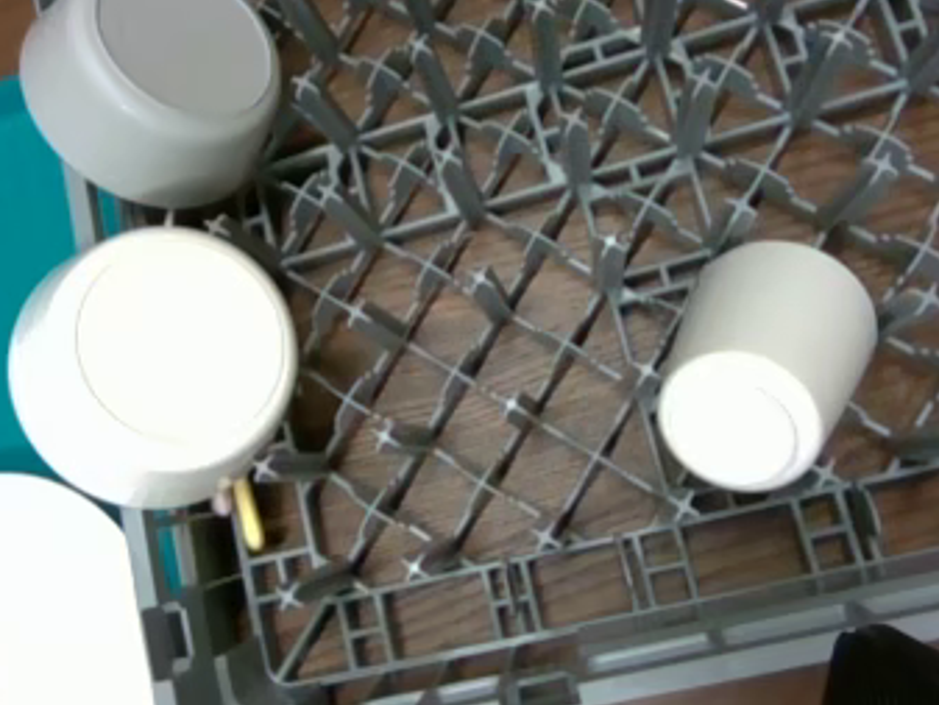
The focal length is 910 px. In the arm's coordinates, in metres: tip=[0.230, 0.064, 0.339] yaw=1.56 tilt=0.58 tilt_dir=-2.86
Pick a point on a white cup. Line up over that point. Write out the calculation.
White cup: pixel (778, 332)
Going straight down, the gripper lands at: (538, 501)
Error right in the image ~ 0.089 m
Error up in the image ~ 0.065 m
Image right, in the arm's axes = (cos(yaw), sin(yaw)) = (cos(1.56), sin(1.56)) = (0.011, 1.000)
Image up, in the arm's axes = (-sin(yaw), cos(yaw)) = (-1.000, 0.011)
Move = error right * image right + error up * image up = 0.089 * (0.011, 1.000) + 0.065 * (-1.000, 0.011) = (-0.064, 0.090) m
Goal = tip + move = (0.230, 0.064) + (-0.064, 0.090) = (0.166, 0.154) m
Length of the move = sqrt((-0.064)**2 + 0.090**2) = 0.110 m
Already lined up (within 0.02 m)? 0.110 >= 0.02, so no
